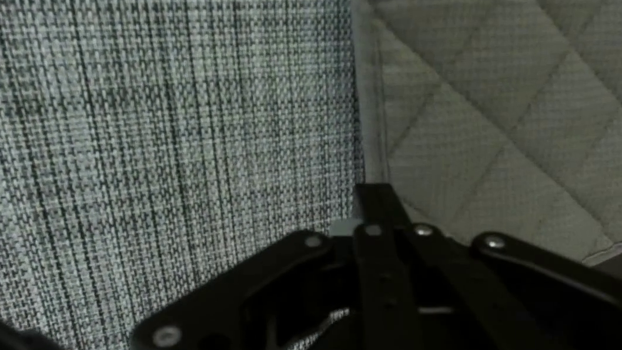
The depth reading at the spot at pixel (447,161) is 7.7 inches.
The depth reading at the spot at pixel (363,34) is 6.3 inches.
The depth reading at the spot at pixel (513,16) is 7.3 inches.
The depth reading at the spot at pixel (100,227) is 6.3 inches.
